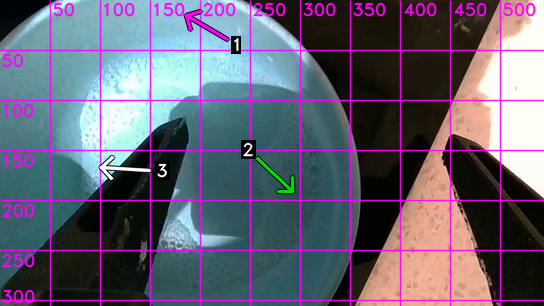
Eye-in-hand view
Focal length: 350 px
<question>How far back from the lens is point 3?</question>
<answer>about 5.3 inches</answer>
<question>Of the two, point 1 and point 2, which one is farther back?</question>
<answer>point 2</answer>
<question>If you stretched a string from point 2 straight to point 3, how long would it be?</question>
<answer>about 2.9 inches</answer>
